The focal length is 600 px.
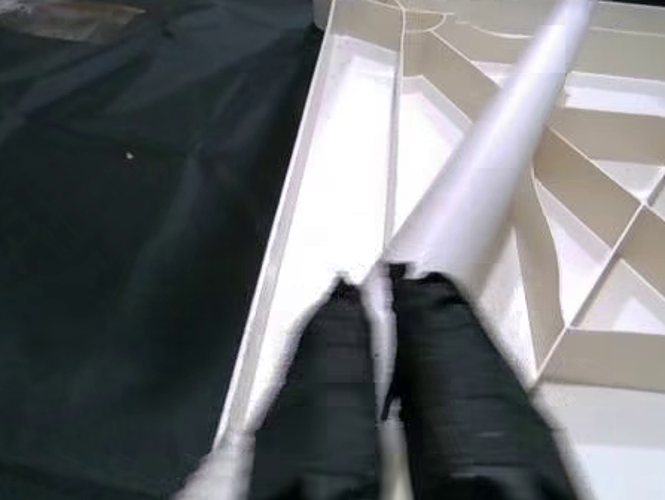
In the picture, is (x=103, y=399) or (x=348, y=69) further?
(x=348, y=69)

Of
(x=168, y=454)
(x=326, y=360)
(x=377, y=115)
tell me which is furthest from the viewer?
(x=377, y=115)

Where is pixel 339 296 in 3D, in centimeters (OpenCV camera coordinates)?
(0.1, 0.7, 9.3)

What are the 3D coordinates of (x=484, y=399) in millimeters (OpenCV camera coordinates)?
(17, 16, 67)

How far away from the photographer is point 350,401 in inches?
2.73

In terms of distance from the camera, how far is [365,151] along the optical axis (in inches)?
13.24

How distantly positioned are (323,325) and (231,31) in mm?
442

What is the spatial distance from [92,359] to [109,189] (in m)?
0.114

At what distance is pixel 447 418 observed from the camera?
6.6 cm

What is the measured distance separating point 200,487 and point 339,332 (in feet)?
0.085

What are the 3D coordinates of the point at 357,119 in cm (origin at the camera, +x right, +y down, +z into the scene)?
(1.5, -7.8, 36.0)

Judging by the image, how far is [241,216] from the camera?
1.079 feet

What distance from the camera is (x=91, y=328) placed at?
27.3 centimetres

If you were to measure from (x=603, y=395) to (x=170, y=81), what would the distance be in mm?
335

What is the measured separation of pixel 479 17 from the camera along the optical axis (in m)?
0.452

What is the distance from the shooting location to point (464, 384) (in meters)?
0.069

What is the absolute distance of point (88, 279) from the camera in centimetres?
29.3

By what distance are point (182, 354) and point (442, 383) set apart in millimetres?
214

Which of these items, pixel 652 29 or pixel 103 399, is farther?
pixel 652 29

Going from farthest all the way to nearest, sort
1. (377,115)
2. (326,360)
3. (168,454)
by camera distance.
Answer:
(377,115), (168,454), (326,360)

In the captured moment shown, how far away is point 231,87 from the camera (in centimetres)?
42.1

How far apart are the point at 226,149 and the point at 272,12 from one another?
0.651ft
